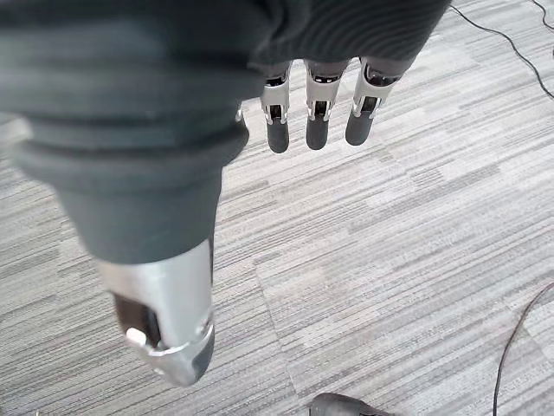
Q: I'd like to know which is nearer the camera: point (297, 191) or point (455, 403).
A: point (455, 403)
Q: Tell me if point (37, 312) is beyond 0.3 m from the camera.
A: yes
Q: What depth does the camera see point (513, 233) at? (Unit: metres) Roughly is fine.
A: 0.57
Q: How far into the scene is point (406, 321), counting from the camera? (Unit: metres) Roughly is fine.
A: 0.52
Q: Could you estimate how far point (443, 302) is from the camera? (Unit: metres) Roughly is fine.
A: 0.52
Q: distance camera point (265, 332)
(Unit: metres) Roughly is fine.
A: 0.53
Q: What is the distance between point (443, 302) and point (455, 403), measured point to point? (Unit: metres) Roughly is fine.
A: 0.17
